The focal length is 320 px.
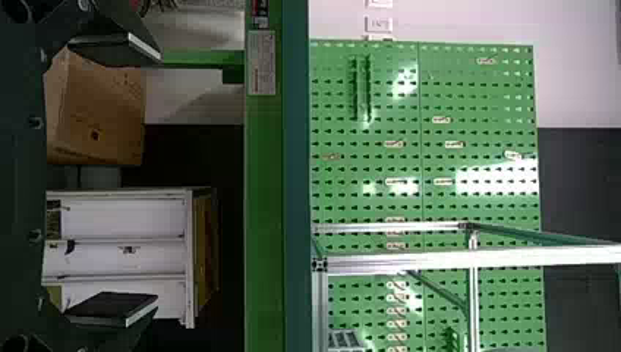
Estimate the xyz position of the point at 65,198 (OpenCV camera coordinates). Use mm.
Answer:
(-628, 52, 805)

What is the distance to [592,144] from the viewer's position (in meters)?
1.391

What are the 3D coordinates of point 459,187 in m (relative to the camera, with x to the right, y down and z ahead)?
(0.602, 0.035, 1.269)

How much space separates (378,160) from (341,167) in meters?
0.150

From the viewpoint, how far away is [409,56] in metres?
1.284

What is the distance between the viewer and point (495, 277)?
49.64 inches

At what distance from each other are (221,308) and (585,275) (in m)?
1.546

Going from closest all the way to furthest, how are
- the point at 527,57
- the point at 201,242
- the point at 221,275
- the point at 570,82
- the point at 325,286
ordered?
the point at 325,286 → the point at 201,242 → the point at 221,275 → the point at 527,57 → the point at 570,82

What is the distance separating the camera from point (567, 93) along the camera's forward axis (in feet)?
4.735

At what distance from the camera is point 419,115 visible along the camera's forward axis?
1.273m

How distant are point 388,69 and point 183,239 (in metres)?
0.991

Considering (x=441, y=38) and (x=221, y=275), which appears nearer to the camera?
(x=221, y=275)

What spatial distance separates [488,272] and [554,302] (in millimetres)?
377

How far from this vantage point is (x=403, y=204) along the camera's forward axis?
124.9 cm

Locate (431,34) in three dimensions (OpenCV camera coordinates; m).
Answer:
(0.544, -0.642, 1.404)

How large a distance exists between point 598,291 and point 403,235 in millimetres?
932

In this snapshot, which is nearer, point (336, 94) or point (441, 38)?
point (336, 94)

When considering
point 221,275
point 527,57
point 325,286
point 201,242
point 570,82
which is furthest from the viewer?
point 570,82

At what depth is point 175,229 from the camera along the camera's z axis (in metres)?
0.832

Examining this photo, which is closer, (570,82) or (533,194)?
(533,194)

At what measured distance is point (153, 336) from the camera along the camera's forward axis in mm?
1203

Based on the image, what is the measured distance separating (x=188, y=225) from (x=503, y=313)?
1246 millimetres

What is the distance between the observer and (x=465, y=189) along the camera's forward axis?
1270 millimetres
